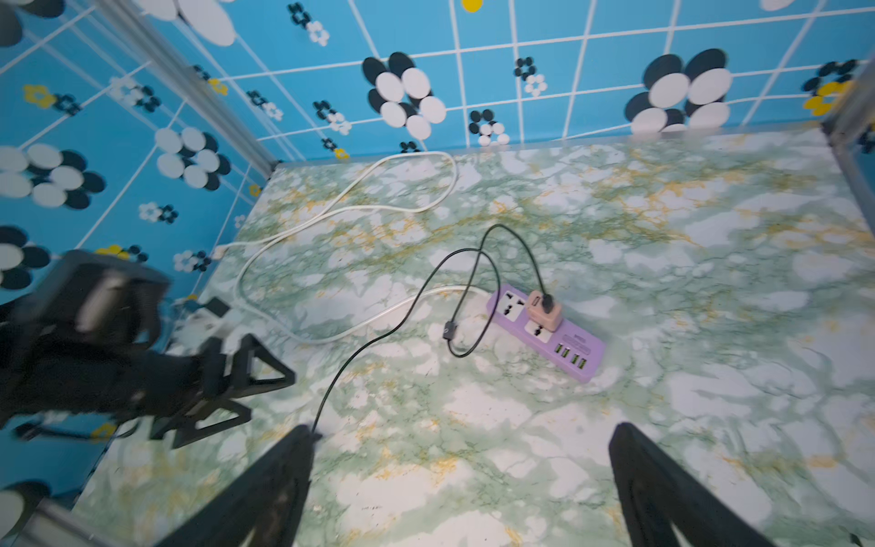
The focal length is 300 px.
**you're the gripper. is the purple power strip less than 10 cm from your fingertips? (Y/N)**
N.

